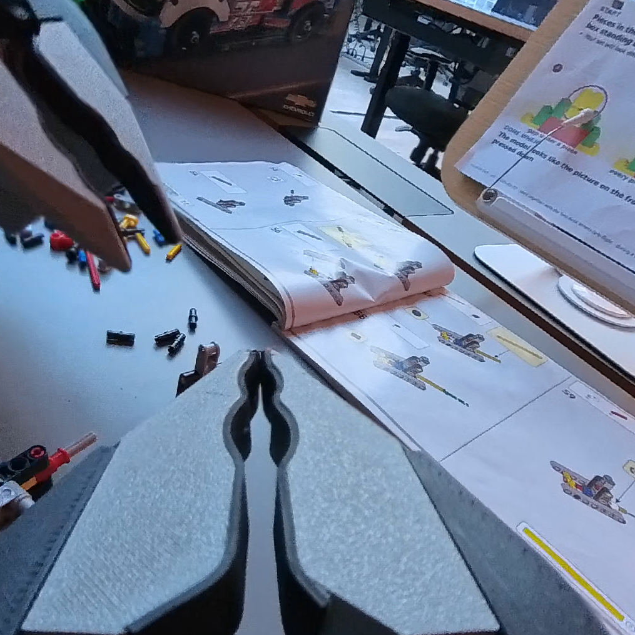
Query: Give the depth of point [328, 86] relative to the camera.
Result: 77.4 centimeters.
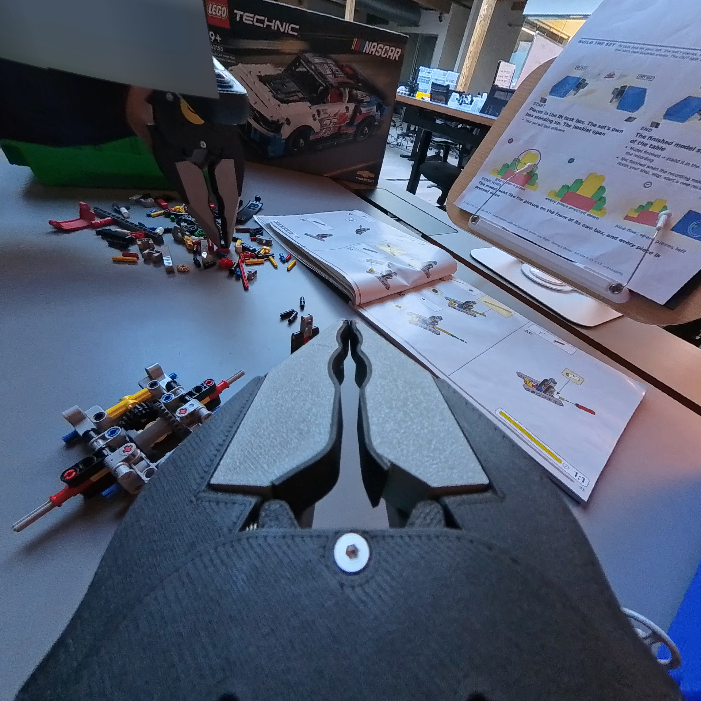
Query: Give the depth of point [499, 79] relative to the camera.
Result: 305.5 centimeters.
